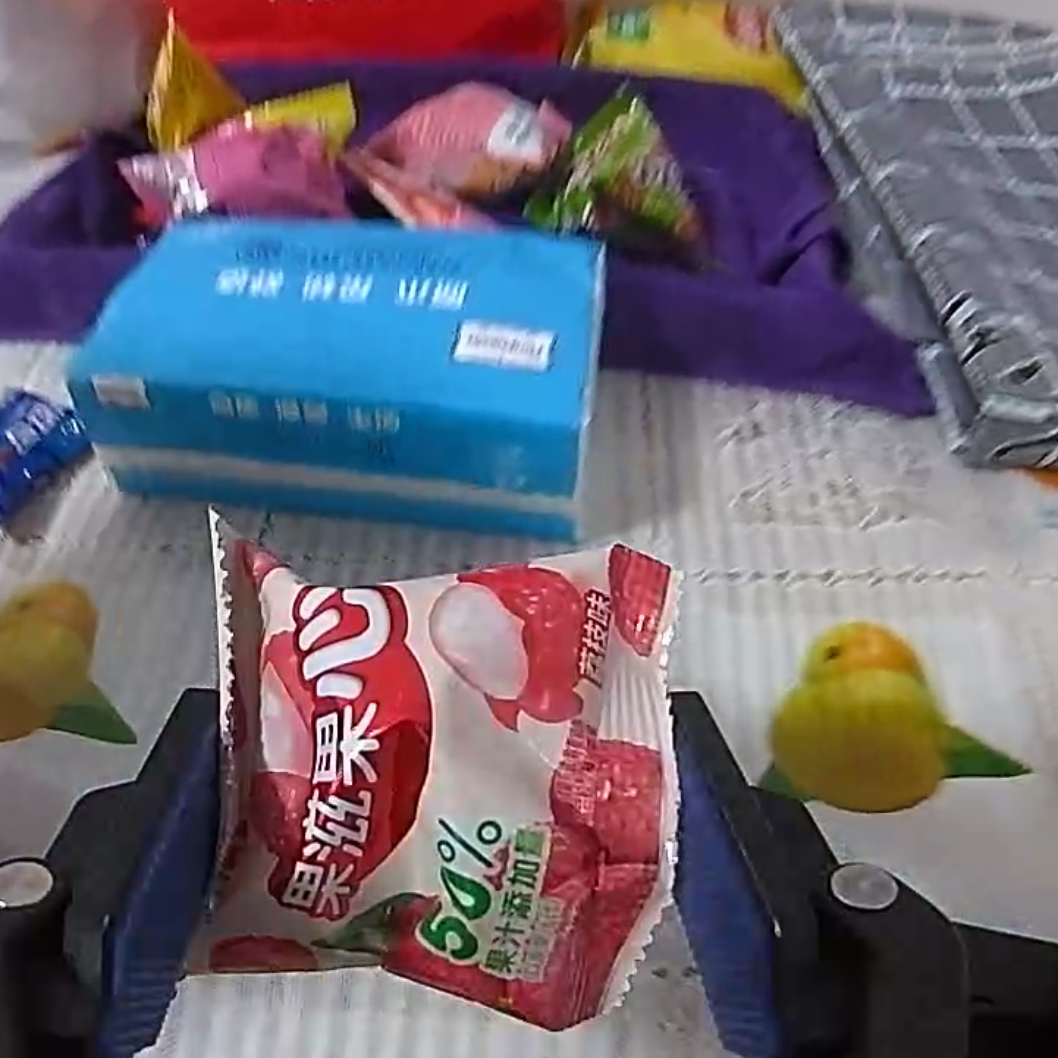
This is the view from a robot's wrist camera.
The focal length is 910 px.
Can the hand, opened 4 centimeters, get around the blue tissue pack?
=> No.
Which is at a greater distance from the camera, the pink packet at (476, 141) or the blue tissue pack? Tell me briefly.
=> The pink packet, it's more distant.
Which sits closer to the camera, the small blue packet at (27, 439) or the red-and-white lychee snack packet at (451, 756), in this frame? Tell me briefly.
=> The red-and-white lychee snack packet is closest.
